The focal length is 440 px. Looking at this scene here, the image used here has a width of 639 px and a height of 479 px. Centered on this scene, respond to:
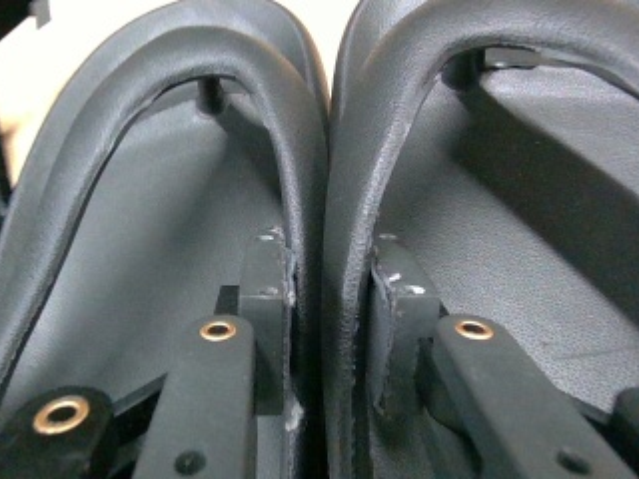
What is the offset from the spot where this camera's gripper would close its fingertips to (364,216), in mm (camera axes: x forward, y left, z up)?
(-18, -10, 11)

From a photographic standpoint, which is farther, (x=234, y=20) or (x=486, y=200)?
(x=234, y=20)

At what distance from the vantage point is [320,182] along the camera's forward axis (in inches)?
5.16

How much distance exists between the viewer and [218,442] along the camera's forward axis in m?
0.05

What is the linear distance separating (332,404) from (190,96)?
0.16m

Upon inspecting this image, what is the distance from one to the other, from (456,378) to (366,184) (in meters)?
0.04

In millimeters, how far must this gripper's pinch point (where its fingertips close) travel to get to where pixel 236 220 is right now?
77

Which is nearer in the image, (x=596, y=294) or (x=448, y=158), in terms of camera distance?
(x=596, y=294)

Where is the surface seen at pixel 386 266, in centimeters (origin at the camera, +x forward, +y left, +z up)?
(9.2, -1.4, -0.6)

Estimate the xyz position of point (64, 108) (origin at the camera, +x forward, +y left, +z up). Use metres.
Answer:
(0.219, 0.135, 0.069)

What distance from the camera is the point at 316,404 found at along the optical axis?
102 millimetres

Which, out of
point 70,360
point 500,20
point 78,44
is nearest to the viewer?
point 500,20

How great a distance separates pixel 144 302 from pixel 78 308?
3.0cm

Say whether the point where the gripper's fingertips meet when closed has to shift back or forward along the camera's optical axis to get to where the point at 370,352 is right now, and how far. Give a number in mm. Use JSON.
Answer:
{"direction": "back", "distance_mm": 20}

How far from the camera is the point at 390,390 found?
87mm

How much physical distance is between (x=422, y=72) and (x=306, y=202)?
4.3 cm

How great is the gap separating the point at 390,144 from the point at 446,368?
0.05 m

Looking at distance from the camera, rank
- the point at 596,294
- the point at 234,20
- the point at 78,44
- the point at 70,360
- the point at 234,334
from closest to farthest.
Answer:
the point at 234,334, the point at 596,294, the point at 70,360, the point at 234,20, the point at 78,44

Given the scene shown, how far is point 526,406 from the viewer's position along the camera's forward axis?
6.2 cm

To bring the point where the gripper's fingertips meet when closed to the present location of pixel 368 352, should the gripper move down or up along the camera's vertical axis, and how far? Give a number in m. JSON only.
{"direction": "down", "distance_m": 0.018}

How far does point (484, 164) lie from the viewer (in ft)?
0.57

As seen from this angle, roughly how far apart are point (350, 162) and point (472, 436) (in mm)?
65

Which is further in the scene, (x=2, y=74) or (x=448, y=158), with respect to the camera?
(x=2, y=74)

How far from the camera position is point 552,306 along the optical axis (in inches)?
5.65

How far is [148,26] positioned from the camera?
0.22 meters

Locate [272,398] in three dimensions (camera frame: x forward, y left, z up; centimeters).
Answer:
(8.3, 0.9, -3.1)

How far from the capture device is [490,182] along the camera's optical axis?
17.3cm
